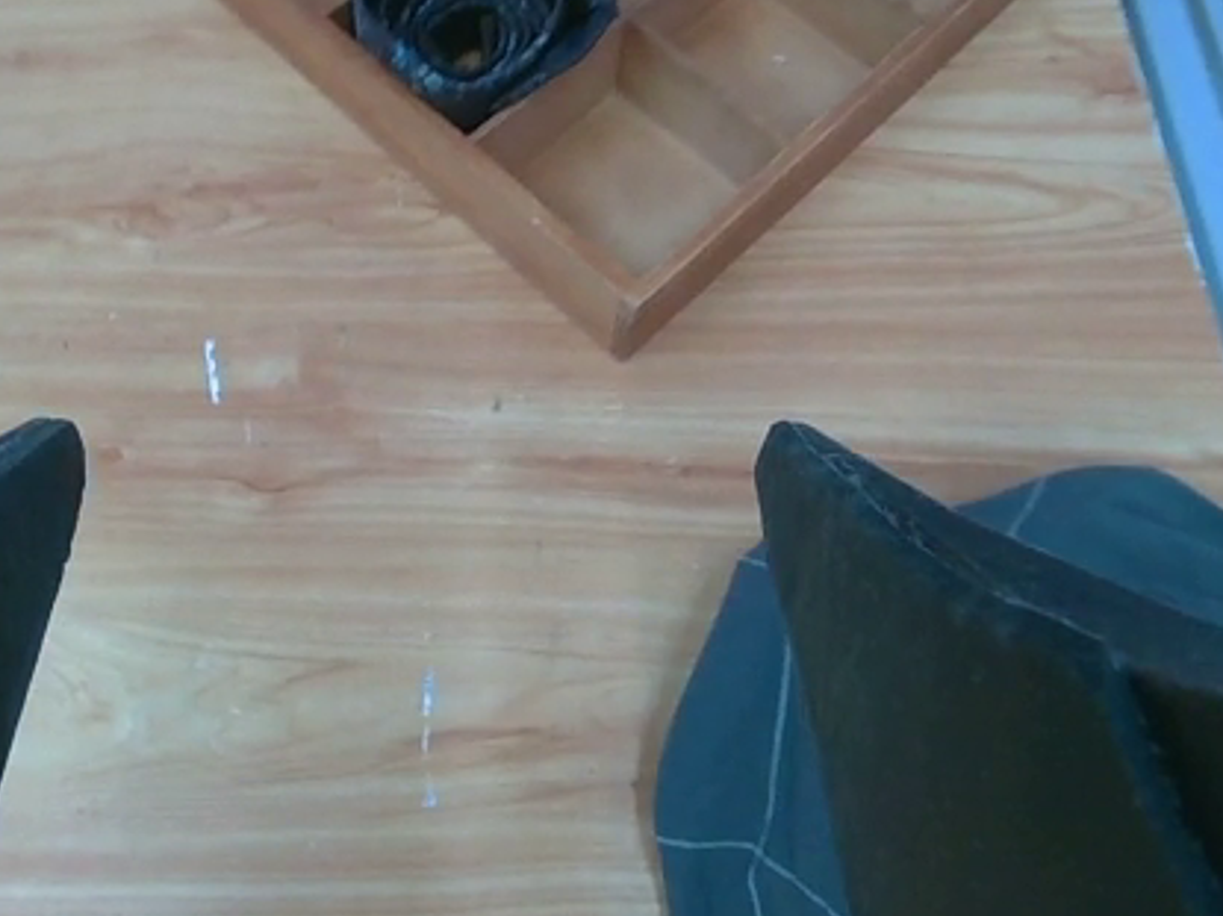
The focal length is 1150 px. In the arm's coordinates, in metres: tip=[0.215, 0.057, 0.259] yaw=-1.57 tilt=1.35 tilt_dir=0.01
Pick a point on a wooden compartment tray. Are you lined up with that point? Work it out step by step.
Wooden compartment tray: at (785, 10)
Going straight down, the gripper lands at: (479, 724)
Offset right in the image ≈ 0.131 m
Offset up in the image ≈ 0.284 m
Image right, in the arm's axes = (cos(yaw), sin(yaw)) = (cos(-1.57), sin(-1.57)) = (0.001, -1.000)
Image up, in the arm's axes = (-sin(yaw), cos(yaw)) = (1.000, 0.001)
Move = offset right · image right + offset up · image up = 0.131 · (0.001, -1.000) + 0.284 · (1.000, 0.001) = (0.284, -0.131) m
Goal = tip + move = (0.215, 0.057) + (0.284, -0.131) = (0.499, -0.074) m
Length of the move = √(0.284² + (-0.131)²) = 0.313 m
Lined up (within 0.02 m)? 0.313 ≥ 0.02, so no
